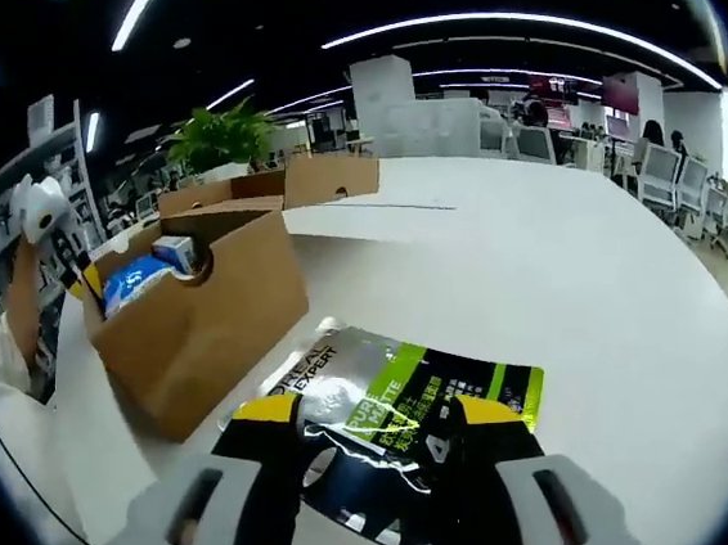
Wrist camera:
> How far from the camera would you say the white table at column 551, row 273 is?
approximately 219mm
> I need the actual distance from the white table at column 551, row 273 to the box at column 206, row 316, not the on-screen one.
approximately 288mm
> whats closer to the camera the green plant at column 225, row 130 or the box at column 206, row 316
the box
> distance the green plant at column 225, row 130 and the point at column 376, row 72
approximately 4990mm
